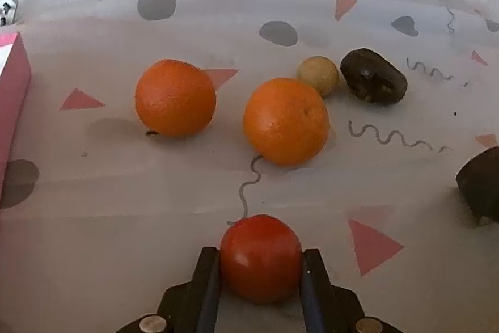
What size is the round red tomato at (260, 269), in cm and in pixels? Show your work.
True size ≈ 3.0 cm
Endpoints: (260, 215), (260, 303)
Size in the image = 303 − 215 = 88 px
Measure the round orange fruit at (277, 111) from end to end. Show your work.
True size ≈ 4.0 cm
Endpoints: (255, 89), (318, 152)
Size in the image = √((318 − 255)² + (152 − 89)²) = 89 px
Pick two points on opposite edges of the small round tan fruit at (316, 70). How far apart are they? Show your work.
True size ≈ 2.5 cm
Endpoints: (303, 61), (336, 86)
Size in the image = √((336 − 303)² + (86 − 61)²) = 41 px
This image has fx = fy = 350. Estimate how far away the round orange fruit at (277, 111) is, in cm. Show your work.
Distance from the camera = focal length × true size / size in the image = 350 × 4.0 / 89 = 15.7 cm
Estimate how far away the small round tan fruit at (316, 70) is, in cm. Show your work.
Distance from the camera = focal length × true size / size in the image = 350 × 2.5 / 41 = 21.3 cm
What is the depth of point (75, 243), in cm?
11.9
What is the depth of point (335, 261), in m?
0.132
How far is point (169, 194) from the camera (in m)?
0.142
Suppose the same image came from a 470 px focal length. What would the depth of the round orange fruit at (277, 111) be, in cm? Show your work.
Distance from the camera = focal length × true size / size in the image = 470 × 4.0 / 89 = 21.1 cm
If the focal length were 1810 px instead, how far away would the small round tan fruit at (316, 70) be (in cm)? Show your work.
Distance from the camera = focal length × true size / size in the image = 1810 × 2.5 / 41 = 110.4 cm
